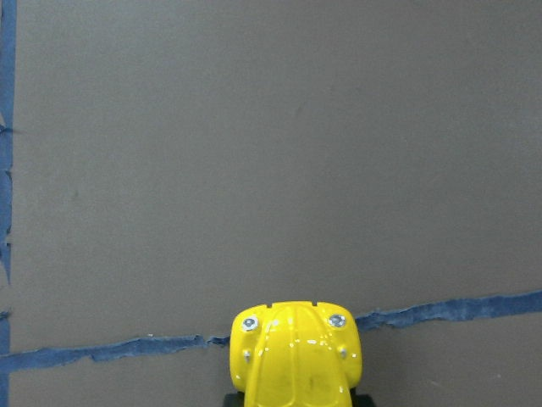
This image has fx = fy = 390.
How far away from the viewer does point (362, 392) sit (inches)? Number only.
6.9
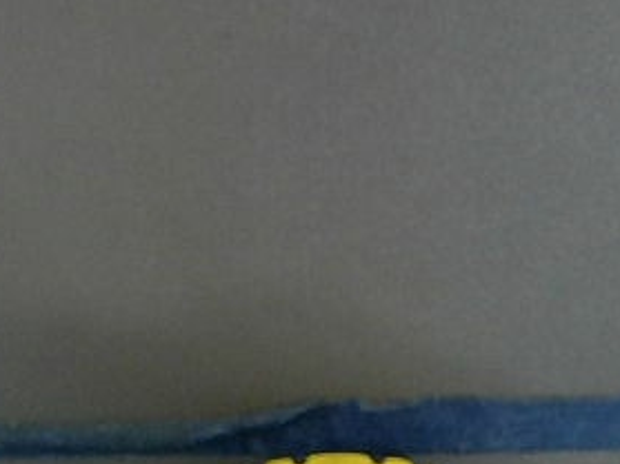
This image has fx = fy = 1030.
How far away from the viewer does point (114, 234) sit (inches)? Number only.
6.3
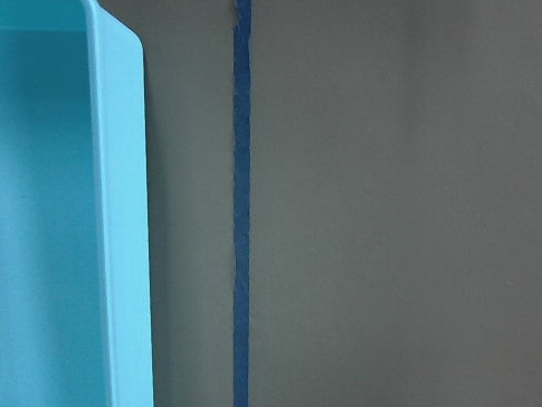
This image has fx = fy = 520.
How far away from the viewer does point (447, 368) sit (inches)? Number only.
13.6
